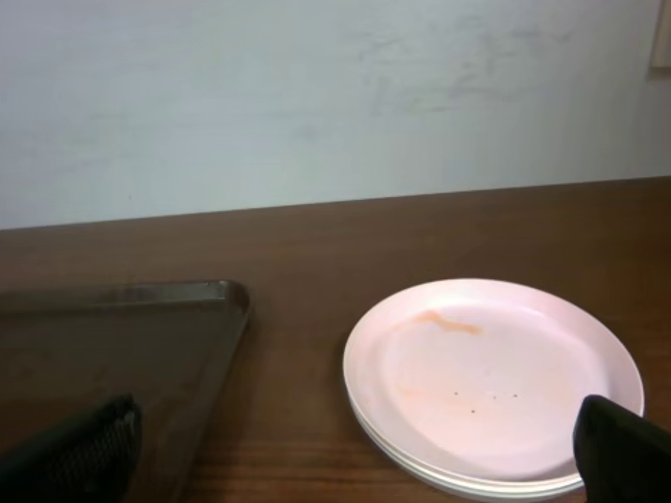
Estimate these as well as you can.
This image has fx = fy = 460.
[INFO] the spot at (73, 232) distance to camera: 64.4 centimetres
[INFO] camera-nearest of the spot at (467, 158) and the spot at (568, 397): the spot at (568, 397)
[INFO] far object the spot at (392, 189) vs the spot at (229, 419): the spot at (392, 189)
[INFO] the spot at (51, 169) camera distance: 63.9 centimetres
